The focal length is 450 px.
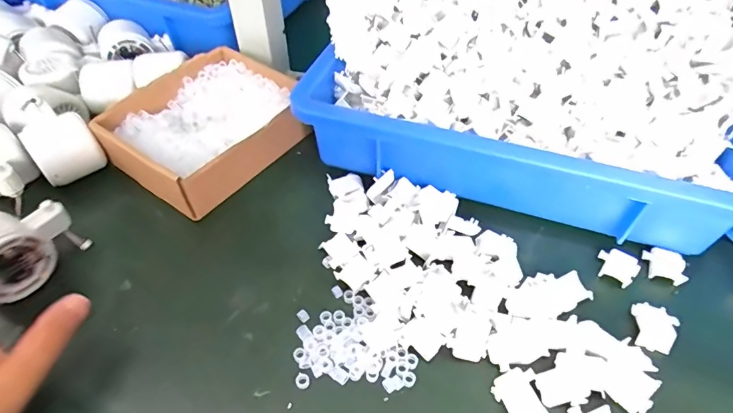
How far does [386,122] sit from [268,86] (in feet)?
0.546

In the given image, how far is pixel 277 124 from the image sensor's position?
42.4 centimetres

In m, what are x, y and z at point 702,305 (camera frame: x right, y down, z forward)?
(0.255, 0.075, 0.340)

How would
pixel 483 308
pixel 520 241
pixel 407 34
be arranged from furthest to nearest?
pixel 407 34
pixel 520 241
pixel 483 308

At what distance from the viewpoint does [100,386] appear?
1.002ft

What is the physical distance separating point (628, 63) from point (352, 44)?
0.248m

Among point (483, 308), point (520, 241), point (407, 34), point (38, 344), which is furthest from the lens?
point (407, 34)

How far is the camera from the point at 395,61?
41.2cm

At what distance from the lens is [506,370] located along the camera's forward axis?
1.001ft

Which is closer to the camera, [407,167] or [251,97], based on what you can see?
[407,167]

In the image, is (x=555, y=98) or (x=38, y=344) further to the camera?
(x=555, y=98)

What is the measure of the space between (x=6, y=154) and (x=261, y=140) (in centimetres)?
21.8

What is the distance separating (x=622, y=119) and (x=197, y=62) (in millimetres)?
418

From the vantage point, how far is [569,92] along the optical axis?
412 mm

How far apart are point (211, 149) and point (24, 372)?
23.3 centimetres

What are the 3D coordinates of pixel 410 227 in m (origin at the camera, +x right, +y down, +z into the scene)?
(0.036, 0.018, 0.374)

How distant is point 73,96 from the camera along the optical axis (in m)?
0.461

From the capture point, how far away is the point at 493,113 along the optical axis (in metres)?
0.401

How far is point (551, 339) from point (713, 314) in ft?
0.423

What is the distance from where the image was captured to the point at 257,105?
474 mm

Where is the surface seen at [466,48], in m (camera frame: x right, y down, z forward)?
(0.092, -0.144, 0.410)

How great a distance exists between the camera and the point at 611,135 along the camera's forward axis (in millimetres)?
384

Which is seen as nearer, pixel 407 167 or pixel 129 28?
pixel 407 167
